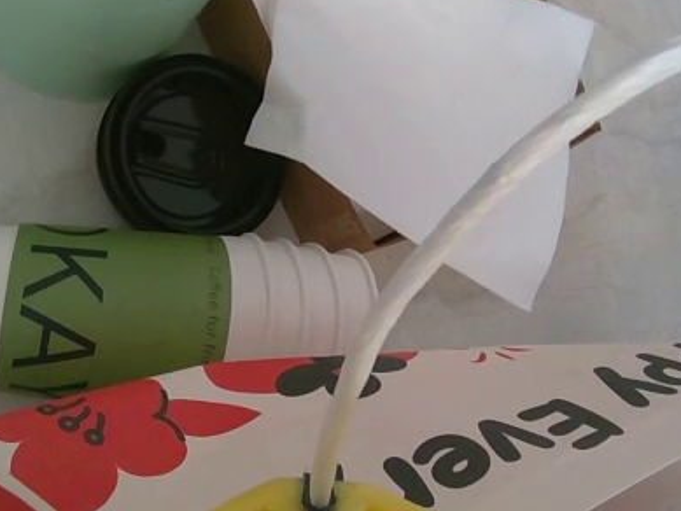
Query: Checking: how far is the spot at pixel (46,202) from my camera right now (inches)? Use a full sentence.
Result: The spot at pixel (46,202) has a depth from the camera of 12.2 inches.
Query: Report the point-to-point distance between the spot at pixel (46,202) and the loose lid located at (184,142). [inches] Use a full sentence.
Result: The direct distance between the spot at pixel (46,202) and the loose lid located at (184,142) works out to 2.7 inches.
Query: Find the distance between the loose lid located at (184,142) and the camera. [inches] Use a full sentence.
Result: From where the picture was taken, the loose lid located at (184,142) is about 13.0 inches away.
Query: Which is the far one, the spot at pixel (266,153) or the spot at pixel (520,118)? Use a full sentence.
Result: Between the spot at pixel (266,153) and the spot at pixel (520,118), the more distant from the lens is the spot at pixel (520,118).
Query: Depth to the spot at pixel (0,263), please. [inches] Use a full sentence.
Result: The spot at pixel (0,263) is at a depth of 9.5 inches.
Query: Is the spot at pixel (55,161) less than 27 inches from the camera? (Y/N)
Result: Y.
